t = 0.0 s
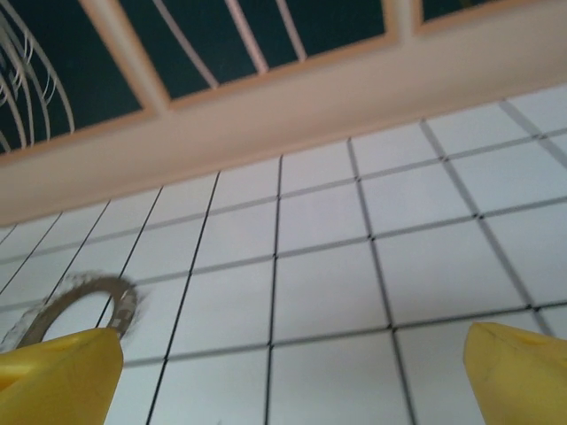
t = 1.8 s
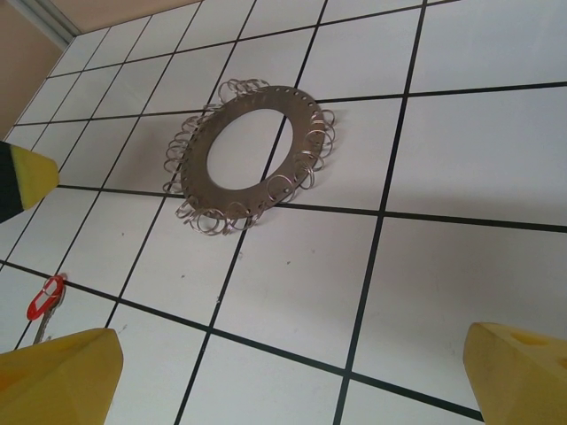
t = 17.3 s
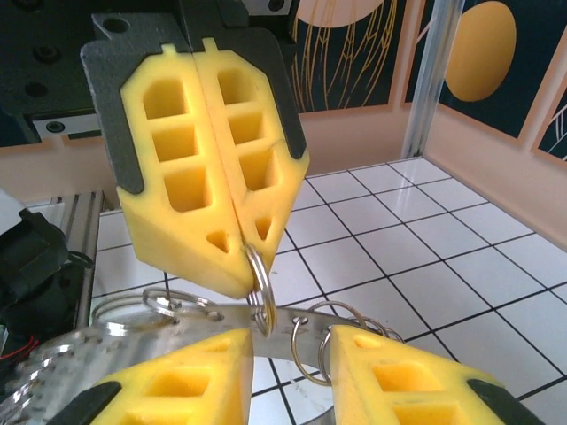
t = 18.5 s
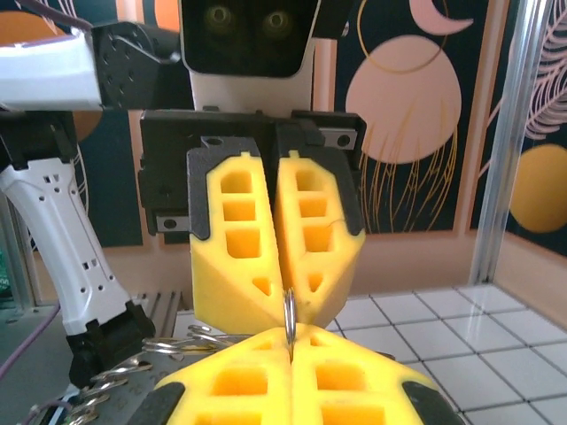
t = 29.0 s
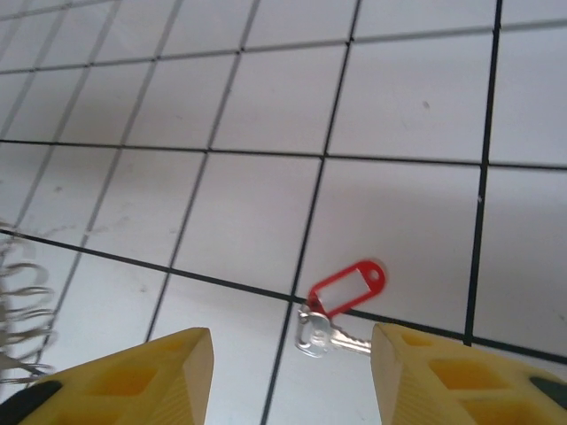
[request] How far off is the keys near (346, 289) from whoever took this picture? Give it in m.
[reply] 0.210 m or so.
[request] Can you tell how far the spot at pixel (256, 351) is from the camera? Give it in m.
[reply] It's about 0.218 m away.
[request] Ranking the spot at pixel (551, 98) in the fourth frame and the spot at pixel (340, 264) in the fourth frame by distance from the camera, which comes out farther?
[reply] That's the spot at pixel (551, 98) in the fourth frame.
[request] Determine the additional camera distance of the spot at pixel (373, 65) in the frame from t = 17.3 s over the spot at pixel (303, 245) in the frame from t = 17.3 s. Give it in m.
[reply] 0.174 m behind.
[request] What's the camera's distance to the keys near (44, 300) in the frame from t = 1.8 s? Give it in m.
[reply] I'd estimate 0.327 m.
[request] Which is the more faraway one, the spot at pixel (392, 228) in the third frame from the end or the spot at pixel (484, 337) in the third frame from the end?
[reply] Farther: the spot at pixel (392, 228) in the third frame from the end
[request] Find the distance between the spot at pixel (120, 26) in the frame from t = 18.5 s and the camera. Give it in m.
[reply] The depth is 0.231 m.
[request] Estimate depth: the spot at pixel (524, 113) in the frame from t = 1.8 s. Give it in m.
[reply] Close to 0.219 m.
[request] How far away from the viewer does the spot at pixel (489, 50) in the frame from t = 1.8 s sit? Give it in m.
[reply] I'd say 0.251 m.
